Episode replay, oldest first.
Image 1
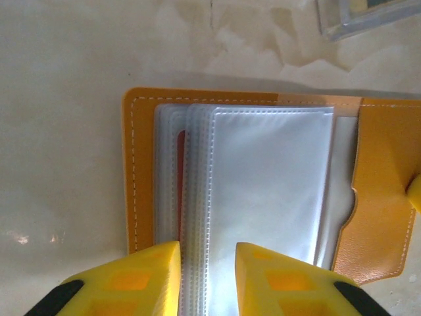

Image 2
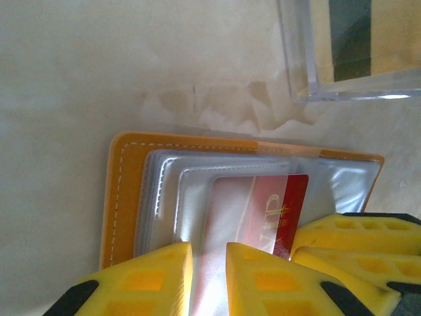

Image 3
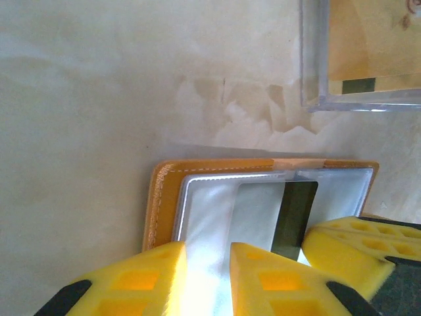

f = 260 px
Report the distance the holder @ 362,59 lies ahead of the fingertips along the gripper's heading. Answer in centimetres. 4.6 centimeters.
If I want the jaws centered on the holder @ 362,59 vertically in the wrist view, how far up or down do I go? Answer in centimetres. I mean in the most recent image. 6.3 centimeters up.
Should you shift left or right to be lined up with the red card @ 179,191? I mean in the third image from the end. Left.
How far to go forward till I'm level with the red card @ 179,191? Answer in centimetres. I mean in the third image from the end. 0.7 centimeters.
